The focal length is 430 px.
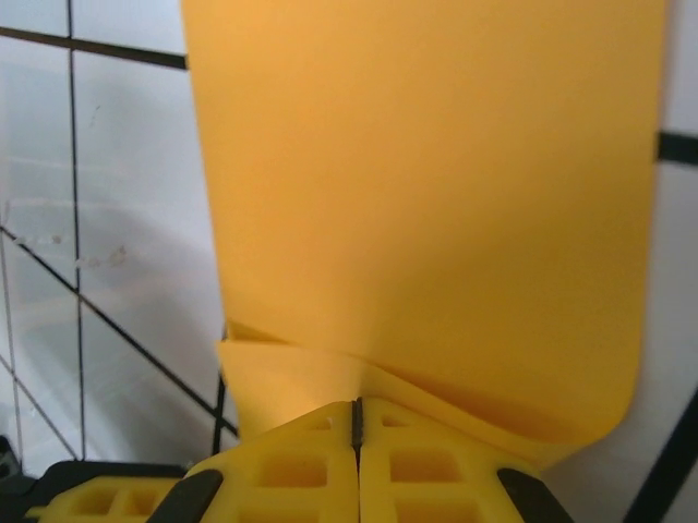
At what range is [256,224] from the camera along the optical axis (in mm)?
106

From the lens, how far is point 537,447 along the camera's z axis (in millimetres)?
73

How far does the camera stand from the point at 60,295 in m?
0.200

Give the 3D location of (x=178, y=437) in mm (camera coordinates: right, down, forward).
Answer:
(-61, 61, 153)

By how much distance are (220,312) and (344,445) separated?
0.067 metres

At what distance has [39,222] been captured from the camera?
7.90 inches

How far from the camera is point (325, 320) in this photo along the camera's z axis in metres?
0.097

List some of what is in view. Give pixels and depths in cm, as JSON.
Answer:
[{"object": "paper", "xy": [436, 185], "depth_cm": 7.6}]

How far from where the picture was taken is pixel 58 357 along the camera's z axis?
217 mm

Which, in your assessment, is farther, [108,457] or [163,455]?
[108,457]

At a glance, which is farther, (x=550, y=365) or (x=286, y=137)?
(x=286, y=137)

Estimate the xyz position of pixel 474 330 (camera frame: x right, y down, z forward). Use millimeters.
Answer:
(22, 11, 76)

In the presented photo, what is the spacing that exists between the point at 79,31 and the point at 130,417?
146mm

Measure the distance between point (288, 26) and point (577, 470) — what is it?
10.0 centimetres

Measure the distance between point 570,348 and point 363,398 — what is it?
0.042 m

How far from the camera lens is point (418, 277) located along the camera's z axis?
82 mm

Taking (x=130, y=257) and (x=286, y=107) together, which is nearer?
(x=286, y=107)

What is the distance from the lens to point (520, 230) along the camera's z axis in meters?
0.069
